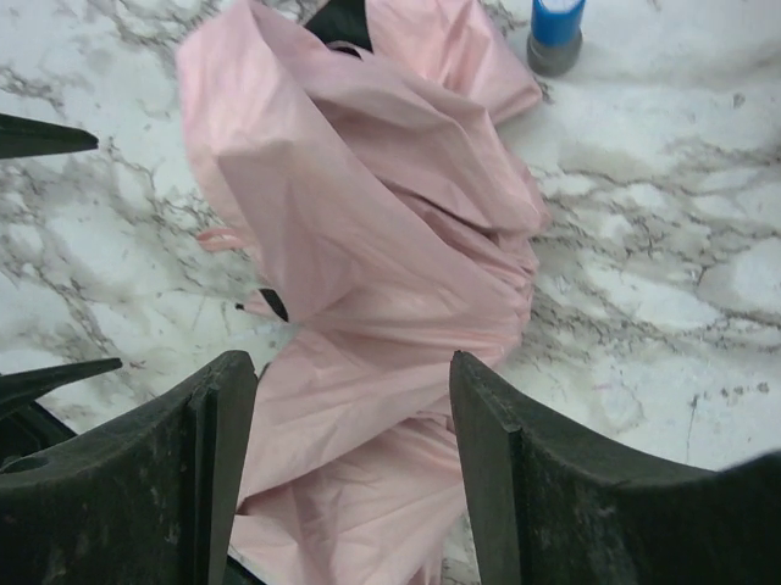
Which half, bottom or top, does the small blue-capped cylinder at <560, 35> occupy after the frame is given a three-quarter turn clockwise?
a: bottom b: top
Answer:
b
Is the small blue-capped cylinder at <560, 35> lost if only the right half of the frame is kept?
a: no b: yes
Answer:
a
